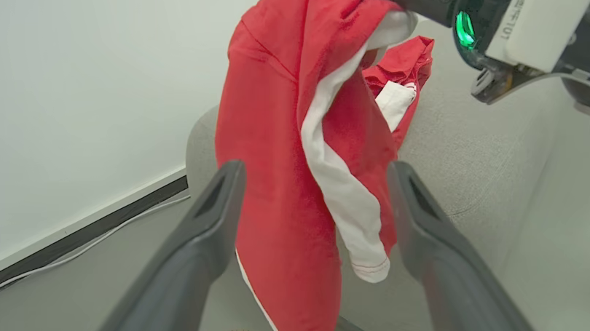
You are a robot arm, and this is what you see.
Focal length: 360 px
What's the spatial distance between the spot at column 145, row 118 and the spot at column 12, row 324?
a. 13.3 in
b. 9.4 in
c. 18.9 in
c. 18.9 in
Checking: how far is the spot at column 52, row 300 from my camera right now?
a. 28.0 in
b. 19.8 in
a. 28.0 in
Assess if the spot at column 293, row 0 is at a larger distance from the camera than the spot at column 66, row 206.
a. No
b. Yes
a. No
